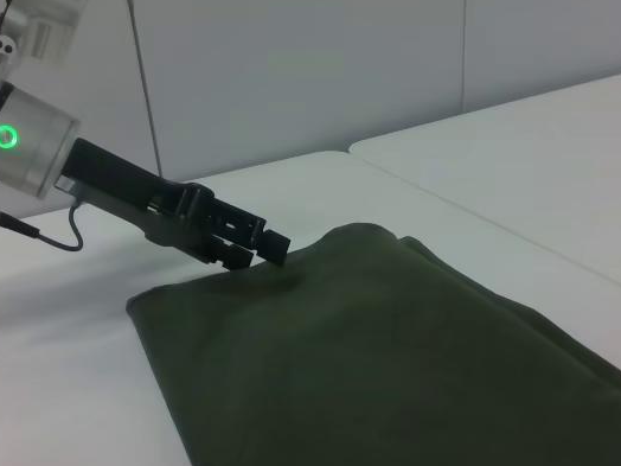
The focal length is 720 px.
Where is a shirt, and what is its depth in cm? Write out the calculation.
Location: (386, 389)
Edges: (153, 371), (620, 371)
Apparent size = 620 - 153 = 467 px
Actual size ~ 26.7 cm
Distance = focal length * actual size / apparent size = 720 * 26.7 / 467 = 41.2 cm
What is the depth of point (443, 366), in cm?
41.8
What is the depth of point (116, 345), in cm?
48.0
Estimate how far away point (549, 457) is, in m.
0.346
